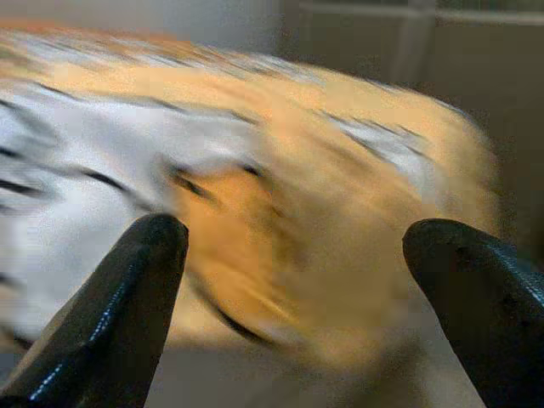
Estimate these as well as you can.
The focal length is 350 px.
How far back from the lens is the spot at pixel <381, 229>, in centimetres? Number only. 35.6
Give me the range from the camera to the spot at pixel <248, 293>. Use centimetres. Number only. 23.9
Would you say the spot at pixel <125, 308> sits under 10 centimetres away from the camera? Yes
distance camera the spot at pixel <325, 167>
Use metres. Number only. 0.325
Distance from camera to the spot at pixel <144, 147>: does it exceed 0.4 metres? No
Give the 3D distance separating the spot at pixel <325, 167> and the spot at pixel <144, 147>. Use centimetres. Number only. 16.1
